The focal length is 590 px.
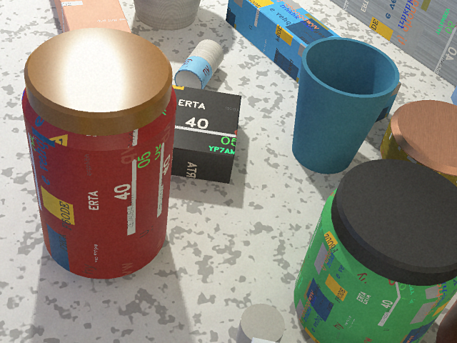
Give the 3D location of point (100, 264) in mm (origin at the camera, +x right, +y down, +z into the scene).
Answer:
(-76, 55, 351)

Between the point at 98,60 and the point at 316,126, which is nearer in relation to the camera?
the point at 98,60

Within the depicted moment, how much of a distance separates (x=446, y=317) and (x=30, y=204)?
280 mm

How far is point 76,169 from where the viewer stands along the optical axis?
0.29 metres

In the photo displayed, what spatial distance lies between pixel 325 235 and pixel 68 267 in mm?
158

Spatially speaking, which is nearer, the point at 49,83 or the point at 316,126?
the point at 49,83

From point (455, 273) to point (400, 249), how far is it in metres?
0.03

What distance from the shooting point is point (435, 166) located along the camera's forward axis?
43.1 cm

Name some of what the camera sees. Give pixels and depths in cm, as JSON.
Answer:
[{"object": "cup", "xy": [333, 111], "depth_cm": 40.4}, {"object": "battery", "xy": [200, 65], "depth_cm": 49.2}]

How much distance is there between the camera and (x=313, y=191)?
0.44 m

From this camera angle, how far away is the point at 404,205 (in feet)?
1.01

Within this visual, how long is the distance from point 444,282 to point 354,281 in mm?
44

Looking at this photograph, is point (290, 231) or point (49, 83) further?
point (290, 231)

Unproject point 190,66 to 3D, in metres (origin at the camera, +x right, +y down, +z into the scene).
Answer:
(-0.032, -0.087, 0.488)

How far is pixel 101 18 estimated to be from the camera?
499 mm

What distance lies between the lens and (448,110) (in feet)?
1.56

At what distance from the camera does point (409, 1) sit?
564mm

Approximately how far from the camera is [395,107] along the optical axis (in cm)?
52.7
